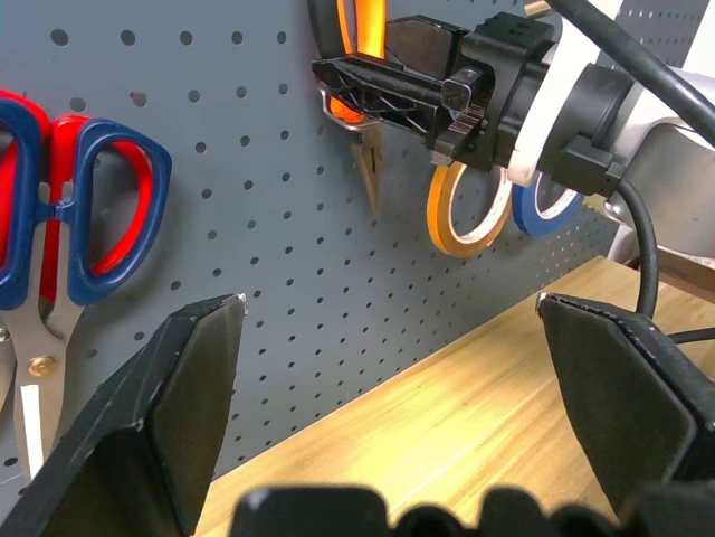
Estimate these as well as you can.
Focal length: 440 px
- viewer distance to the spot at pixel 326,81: 22.1 cm
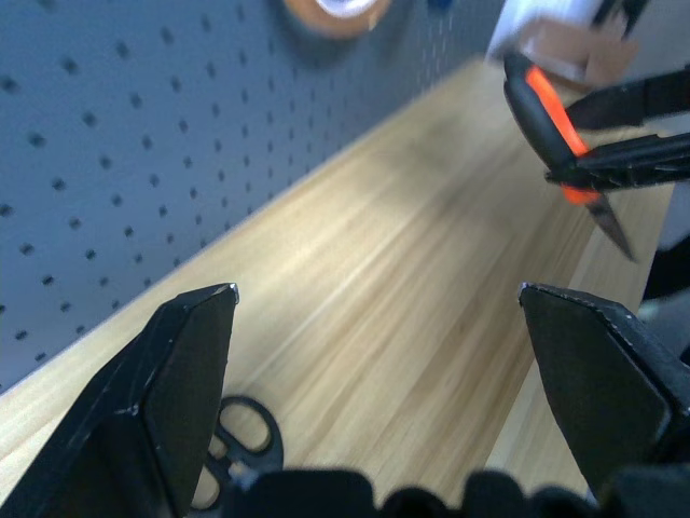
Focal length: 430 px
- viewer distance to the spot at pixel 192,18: 20.7 cm
